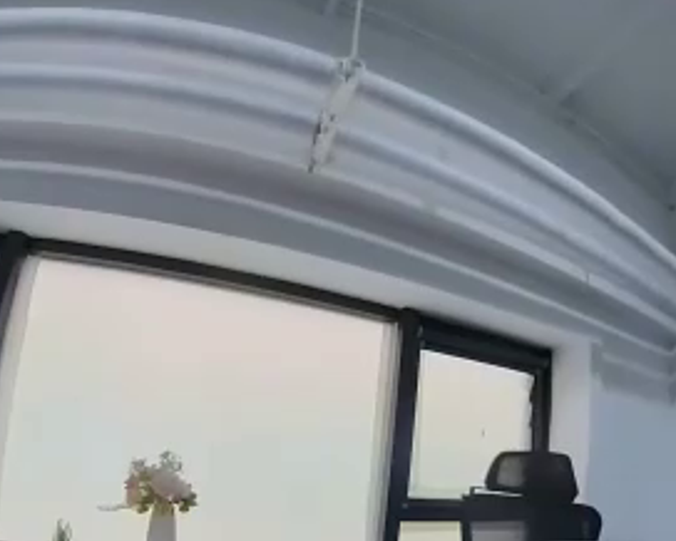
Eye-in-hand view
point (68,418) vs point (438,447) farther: Point (438,447).
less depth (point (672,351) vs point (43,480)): Point (43,480).
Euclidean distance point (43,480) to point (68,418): 0.26 m.
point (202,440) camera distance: 1.30 m.
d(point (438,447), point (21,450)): 1.79 m.
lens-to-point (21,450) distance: 1.09 m.
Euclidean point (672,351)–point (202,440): 2.98 m.
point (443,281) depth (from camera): 1.52 m.
